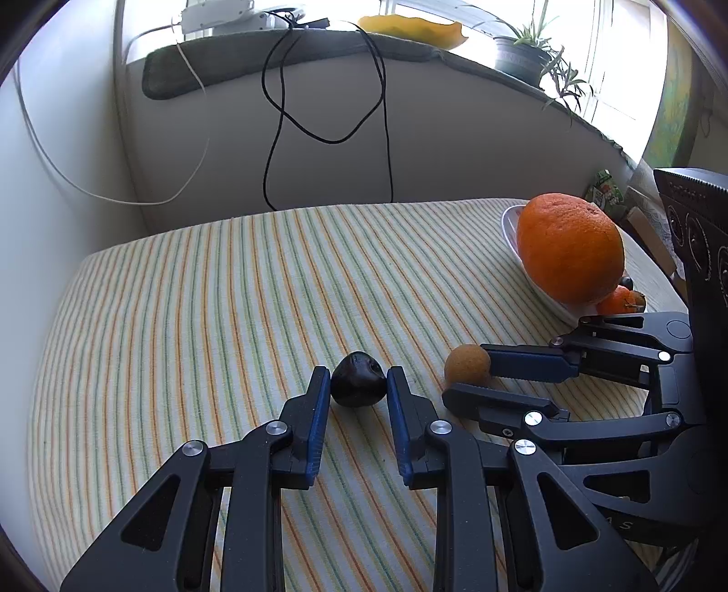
The spot at pixel (248, 177) is at a depth of 36.9 centimeters.
The spot at pixel (373, 221) is at a depth of 23.5 centimeters.
The spot at pixel (157, 184) is at a depth of 31.3 centimeters.
